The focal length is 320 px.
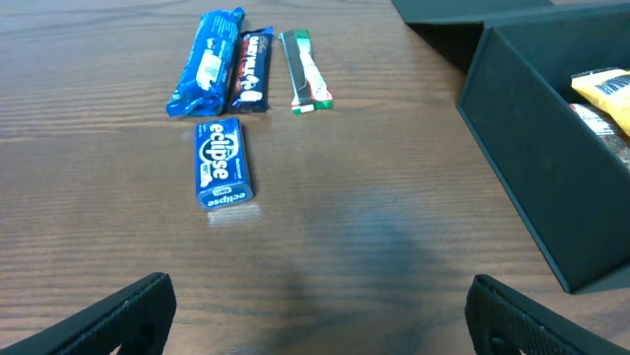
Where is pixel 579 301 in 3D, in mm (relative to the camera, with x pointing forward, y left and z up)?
(194, -161, -75)

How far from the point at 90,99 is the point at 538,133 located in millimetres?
415

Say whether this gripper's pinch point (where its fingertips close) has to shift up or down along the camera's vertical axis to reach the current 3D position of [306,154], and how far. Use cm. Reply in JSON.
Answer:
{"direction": "up", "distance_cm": 5.4}

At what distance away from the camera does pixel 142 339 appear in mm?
83

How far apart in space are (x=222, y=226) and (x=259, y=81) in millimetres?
154

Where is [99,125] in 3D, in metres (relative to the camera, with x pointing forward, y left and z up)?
(0.314, 0.216, 0.052)

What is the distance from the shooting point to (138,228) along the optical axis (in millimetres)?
241

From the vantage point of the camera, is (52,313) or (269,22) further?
(269,22)

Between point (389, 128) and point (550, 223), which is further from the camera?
point (389, 128)

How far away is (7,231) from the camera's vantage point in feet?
0.806

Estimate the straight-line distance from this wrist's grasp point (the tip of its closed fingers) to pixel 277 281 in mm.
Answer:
124

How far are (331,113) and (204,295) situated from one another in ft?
0.625

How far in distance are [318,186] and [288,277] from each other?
0.249 feet

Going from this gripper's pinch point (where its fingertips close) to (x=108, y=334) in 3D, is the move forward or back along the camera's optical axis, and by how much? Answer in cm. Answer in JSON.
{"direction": "back", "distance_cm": 2.6}

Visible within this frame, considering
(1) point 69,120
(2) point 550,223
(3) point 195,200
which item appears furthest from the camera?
(1) point 69,120

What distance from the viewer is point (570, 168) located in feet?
0.590

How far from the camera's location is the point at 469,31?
0.368 metres

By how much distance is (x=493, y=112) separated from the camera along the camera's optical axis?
24.7 cm

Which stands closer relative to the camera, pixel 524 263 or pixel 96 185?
pixel 524 263

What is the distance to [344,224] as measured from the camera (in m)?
0.234

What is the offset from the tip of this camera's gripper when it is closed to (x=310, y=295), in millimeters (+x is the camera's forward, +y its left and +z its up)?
(110, 3, -41)

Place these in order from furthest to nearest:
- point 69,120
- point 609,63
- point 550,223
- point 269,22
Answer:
point 269,22
point 69,120
point 609,63
point 550,223

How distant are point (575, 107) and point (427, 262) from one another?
191mm

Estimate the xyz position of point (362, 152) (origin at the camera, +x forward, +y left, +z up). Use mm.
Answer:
(275, -39, 22)

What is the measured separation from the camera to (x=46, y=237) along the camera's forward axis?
240 mm

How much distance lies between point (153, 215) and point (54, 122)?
0.585 ft

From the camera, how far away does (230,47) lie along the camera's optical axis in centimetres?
32.9
